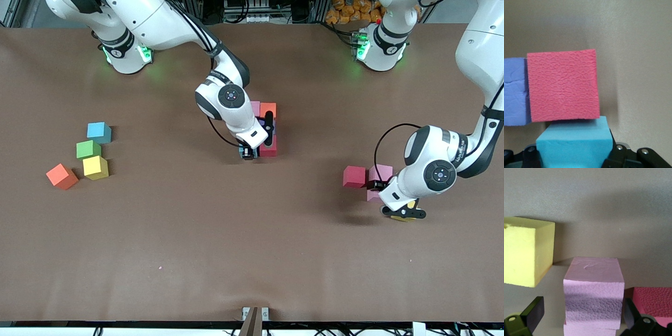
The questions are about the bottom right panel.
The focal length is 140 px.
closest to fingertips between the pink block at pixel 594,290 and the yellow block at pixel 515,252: The pink block
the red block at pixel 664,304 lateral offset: Right by 99 mm
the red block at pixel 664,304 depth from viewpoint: 166 mm
